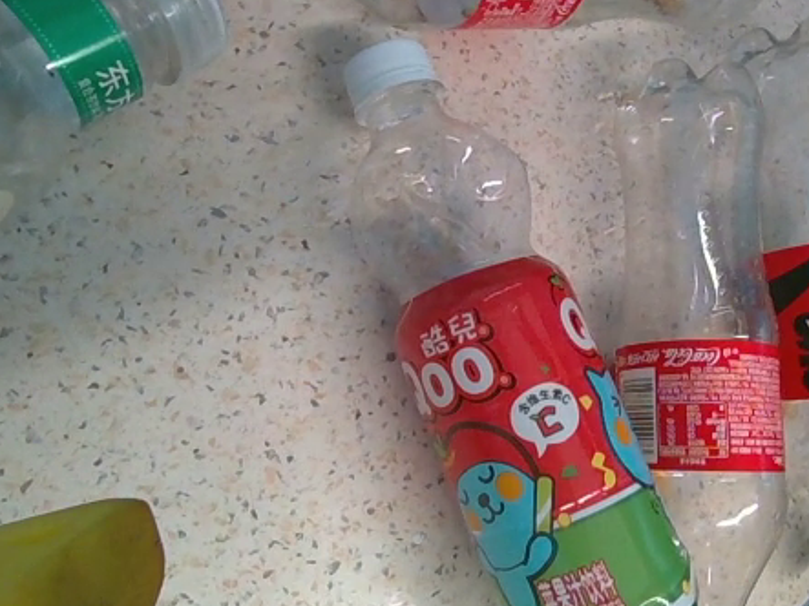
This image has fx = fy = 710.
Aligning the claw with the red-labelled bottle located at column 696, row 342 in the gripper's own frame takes 6.5 cm right and 6.0 cm down.
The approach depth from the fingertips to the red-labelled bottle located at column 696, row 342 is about 14.8 cm.
